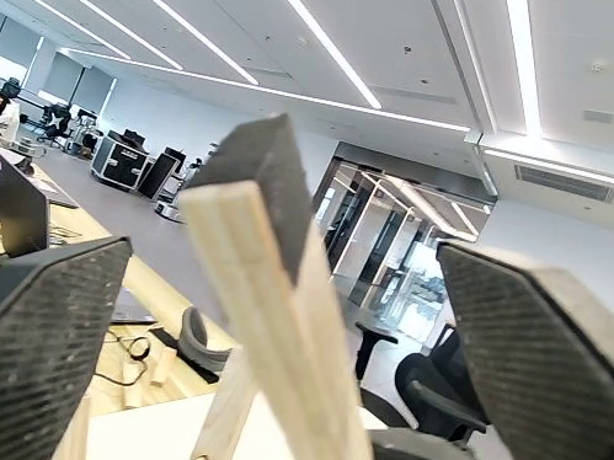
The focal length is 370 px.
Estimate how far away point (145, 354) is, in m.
0.73
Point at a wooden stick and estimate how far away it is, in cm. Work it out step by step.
Pixel: (228, 413)
Edge pixels: (200, 434), (234, 448)
Apparent size = √((234 − 200)² + (448 − 434)²) = 37 px
Physical size ≈ 3.3 cm
Distance = focal length × physical size ÷ apparent size = 370 × 3.3 ÷ 37 = 33.0 cm
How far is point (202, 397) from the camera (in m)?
0.68
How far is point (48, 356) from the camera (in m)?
0.06
